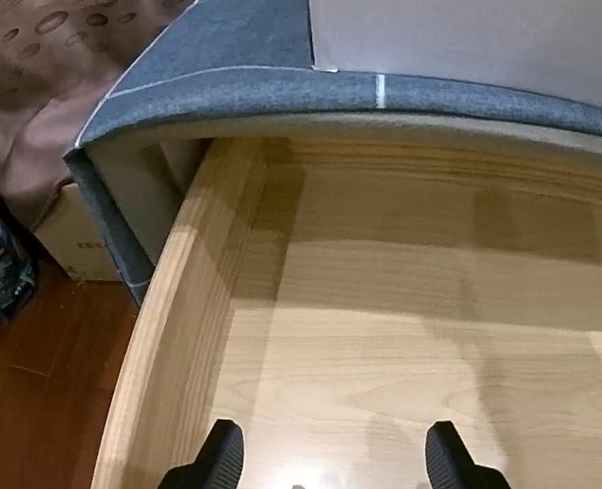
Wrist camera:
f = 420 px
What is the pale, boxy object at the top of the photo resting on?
The blue fabric-covered surface
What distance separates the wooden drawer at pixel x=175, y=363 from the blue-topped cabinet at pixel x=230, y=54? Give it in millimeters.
That's roughly 145 millimetres.
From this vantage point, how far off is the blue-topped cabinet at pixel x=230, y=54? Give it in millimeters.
181 millimetres.
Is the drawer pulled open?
Yes, it's open
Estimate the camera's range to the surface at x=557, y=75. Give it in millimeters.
It's 135 millimetres away.
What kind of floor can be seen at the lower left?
It is a reddish-brown floor that looks like wood.
